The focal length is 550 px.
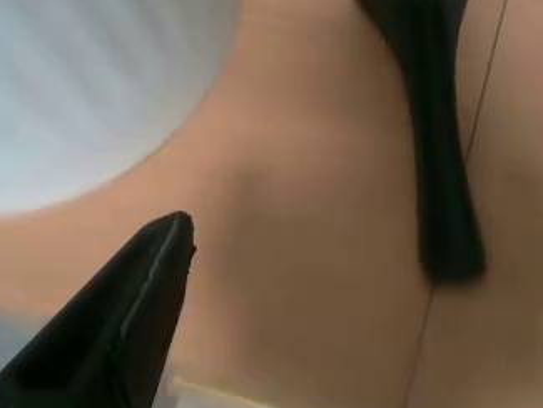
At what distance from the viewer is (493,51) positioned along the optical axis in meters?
0.21

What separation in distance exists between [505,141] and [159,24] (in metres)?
0.13

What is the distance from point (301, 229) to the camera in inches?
7.75

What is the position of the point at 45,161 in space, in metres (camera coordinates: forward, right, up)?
(0.212, -0.079, 0.015)

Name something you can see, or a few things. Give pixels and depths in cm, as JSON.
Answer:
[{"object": "spoon", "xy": [426, 109], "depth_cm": 20.3}]

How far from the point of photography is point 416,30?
0.21 metres

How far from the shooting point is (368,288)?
18.5 cm

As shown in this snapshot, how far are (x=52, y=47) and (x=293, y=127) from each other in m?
0.08

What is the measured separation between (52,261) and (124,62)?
0.07 m

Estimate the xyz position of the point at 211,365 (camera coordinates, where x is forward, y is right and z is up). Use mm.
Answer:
(184, -19, -54)

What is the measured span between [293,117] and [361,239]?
5.7 cm

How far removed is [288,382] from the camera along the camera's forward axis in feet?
0.58

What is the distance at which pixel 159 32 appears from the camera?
0.21m

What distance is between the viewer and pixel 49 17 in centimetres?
18.2

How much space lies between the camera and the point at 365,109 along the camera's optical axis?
21.2 centimetres
